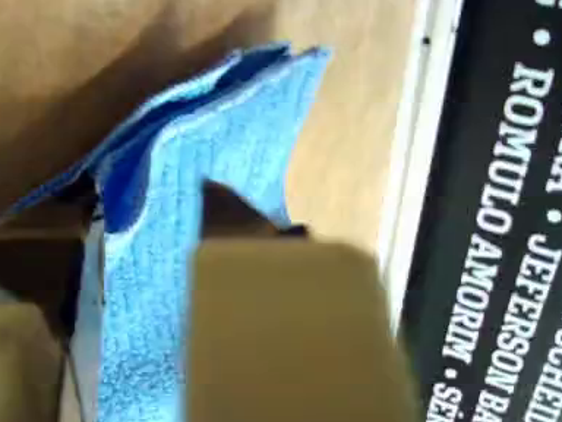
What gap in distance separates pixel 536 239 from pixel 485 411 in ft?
0.726

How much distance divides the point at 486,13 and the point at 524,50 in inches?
1.46

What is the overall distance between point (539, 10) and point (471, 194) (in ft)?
0.526

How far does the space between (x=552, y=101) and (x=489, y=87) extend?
0.045 meters

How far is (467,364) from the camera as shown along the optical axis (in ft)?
2.477

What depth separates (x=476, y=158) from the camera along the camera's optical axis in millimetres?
629

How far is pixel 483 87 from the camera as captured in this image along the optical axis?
0.592 metres

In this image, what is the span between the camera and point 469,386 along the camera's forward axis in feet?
2.530

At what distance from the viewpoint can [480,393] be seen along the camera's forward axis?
2.524 ft

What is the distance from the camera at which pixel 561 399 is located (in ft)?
2.390

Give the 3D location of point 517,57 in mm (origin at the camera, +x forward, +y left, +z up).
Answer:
(569, -166, 108)

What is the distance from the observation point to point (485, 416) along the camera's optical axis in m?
0.785

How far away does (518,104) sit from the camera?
0.589m

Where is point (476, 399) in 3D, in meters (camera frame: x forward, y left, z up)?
(0.777, -0.194, -0.187)

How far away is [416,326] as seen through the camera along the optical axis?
29.76 inches

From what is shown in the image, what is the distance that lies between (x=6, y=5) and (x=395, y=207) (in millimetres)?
468

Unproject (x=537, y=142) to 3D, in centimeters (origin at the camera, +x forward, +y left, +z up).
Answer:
(60.0, -19.1, 5.0)
